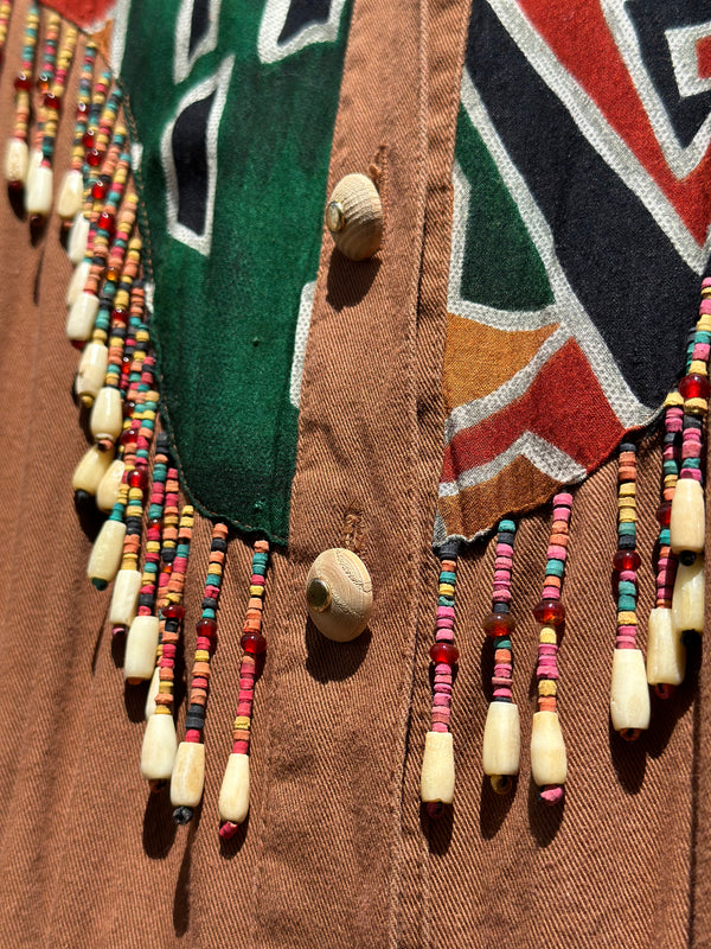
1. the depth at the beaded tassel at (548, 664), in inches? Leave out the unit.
12.1
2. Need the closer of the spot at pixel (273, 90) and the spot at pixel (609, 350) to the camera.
spot at pixel (609, 350)
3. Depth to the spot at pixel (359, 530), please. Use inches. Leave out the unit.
12.9
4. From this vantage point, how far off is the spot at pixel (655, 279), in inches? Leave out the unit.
12.5
